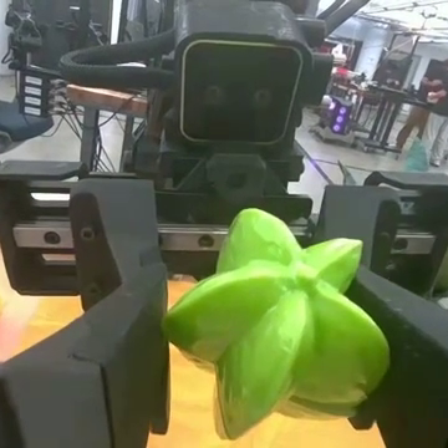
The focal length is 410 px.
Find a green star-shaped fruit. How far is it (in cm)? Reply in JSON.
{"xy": [265, 324], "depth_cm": 8.1}
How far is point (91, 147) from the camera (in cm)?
170.7
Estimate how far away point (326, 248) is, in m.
0.092
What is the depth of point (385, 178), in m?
0.166
